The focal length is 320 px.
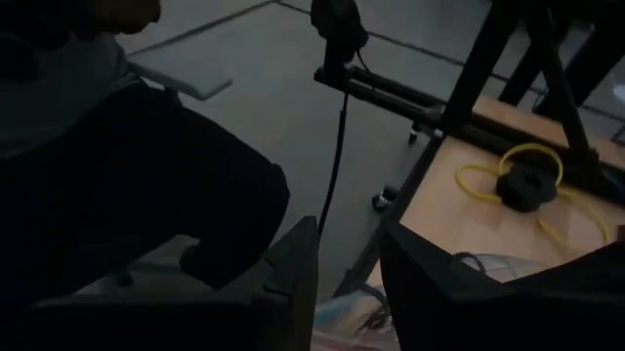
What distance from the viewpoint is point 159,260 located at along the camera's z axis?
95.3 centimetres

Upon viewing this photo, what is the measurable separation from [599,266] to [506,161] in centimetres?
40.1

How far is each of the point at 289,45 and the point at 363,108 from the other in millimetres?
865

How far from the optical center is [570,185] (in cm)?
49.5

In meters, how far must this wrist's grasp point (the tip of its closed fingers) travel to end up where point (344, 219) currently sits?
1.212

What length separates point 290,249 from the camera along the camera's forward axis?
0.078 m

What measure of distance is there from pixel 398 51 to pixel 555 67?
2132 millimetres

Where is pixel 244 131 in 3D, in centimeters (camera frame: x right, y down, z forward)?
(-35.9, -23.4, 162.7)

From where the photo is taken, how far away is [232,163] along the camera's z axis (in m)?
0.574

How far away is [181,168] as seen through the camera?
0.540 metres

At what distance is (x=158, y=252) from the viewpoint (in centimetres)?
97.3

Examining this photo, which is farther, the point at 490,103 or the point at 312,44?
the point at 312,44

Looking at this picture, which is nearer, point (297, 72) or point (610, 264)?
point (610, 264)

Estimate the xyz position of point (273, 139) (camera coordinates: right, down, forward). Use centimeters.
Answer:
(-20.4, -18.5, 159.8)

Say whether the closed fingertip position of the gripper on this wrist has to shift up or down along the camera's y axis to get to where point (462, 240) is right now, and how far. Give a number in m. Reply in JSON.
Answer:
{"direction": "down", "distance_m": 0.065}

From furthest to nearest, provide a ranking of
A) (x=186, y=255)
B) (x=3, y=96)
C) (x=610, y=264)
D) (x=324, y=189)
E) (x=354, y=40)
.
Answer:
(x=324, y=189)
(x=186, y=255)
(x=354, y=40)
(x=3, y=96)
(x=610, y=264)

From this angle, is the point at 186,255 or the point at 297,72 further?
the point at 297,72

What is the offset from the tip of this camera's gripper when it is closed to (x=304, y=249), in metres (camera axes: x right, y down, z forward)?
(-0.013, -0.001, -0.031)

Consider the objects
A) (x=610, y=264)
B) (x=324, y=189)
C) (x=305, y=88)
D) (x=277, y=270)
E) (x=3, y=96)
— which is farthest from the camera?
(x=305, y=88)

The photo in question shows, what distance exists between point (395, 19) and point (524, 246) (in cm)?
285.2

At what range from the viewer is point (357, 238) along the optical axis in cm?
125.4

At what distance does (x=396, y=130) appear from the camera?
5.709 ft

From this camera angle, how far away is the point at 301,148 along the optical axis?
5.147 feet

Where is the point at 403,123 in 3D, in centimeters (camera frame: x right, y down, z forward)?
(50.3, -30.1, 178.7)

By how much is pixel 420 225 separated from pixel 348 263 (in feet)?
2.615

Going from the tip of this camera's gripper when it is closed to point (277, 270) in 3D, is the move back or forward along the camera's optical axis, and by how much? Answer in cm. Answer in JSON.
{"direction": "back", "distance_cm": 4.2}

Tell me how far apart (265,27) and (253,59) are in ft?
1.737
